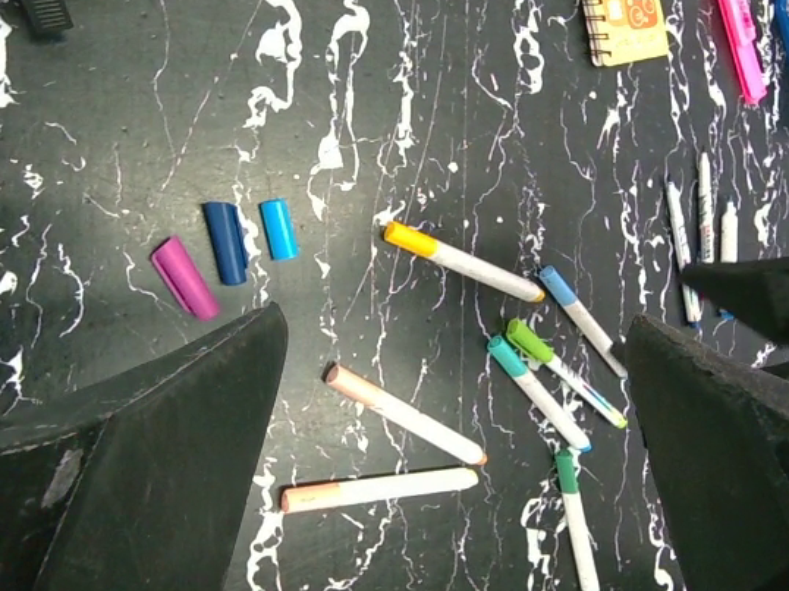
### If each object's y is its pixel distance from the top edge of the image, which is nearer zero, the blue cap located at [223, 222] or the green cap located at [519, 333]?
The blue cap.

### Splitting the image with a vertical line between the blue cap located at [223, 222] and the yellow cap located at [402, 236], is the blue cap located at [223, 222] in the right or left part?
Left.

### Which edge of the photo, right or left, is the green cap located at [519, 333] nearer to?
Right.

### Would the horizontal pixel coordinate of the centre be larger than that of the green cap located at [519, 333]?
No.

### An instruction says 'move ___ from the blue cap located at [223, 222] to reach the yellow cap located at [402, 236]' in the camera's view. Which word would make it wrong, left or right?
Left.

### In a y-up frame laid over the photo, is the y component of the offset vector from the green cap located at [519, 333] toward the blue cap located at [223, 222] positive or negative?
Positive.

